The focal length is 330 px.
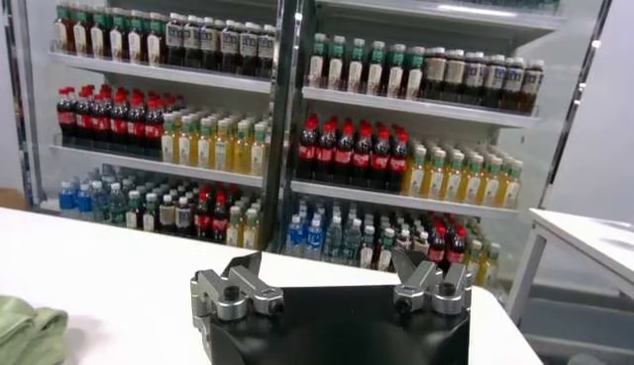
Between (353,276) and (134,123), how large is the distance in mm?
1159

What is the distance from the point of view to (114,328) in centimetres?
36.3

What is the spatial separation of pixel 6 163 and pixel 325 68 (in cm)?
218.7

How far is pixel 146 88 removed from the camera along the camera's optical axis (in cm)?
154.5

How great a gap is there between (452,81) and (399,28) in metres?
0.360

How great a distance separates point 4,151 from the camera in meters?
2.042

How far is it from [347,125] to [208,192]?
64.1cm

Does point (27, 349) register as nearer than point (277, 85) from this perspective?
Yes

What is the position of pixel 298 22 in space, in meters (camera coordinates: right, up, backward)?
(-0.072, 0.532, -1.062)

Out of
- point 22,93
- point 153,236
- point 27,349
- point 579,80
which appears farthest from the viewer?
point 22,93

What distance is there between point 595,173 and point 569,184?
146 millimetres

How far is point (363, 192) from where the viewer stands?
123.7 cm

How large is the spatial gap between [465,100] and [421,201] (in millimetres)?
414

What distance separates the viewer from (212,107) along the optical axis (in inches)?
61.06

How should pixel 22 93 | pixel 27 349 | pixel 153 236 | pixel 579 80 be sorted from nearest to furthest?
pixel 27 349 < pixel 153 236 < pixel 579 80 < pixel 22 93

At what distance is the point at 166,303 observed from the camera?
0.415 meters

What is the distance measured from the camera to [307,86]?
47.84 inches

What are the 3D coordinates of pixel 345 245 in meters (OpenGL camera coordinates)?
(0.098, -0.237, -1.326)

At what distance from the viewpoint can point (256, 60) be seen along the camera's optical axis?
1.244 metres

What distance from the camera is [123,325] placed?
0.369 m

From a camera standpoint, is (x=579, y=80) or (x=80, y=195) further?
(x=80, y=195)

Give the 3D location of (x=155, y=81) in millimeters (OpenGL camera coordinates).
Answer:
(-771, 486, -1519)

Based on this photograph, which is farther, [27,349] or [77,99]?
[77,99]
